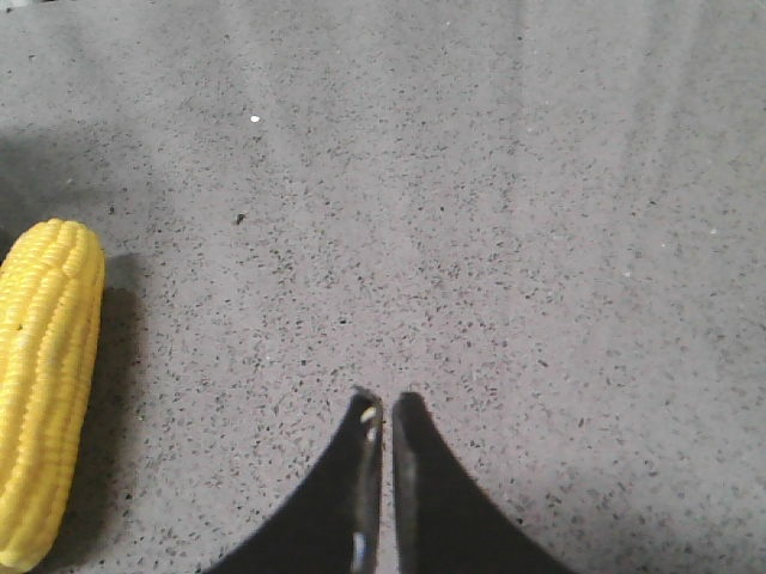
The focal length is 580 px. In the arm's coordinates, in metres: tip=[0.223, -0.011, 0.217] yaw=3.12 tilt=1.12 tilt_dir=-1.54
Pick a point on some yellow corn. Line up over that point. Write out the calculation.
Yellow corn: pixel (52, 272)
Spot straight below the gripper: below the image
Gap right in the image ≈ -0.150 m
Gap up in the image ≈ 0.121 m
Image right, in the arm's axes = (cos(yaw), sin(yaw)) = (cos(3.12), sin(3.12)) = (-1.000, 0.022)
Image up, in the arm's axes = (-sin(yaw), cos(yaw)) = (-0.022, -1.000)
Move = gap right × image right + gap up × image up = -0.150 × (-1.000, 0.022) + 0.121 × (-0.022, -1.000) = (0.147, -0.124) m
New position = tip + move = (0.223, -0.011) + (0.147, -0.124) = (0.370, -0.135) m
Distance to move = √(0.147² + (-0.124)²) = 0.192 m
Already lined up (within 0.02 m)? 0.192 ≥ 0.02, so no
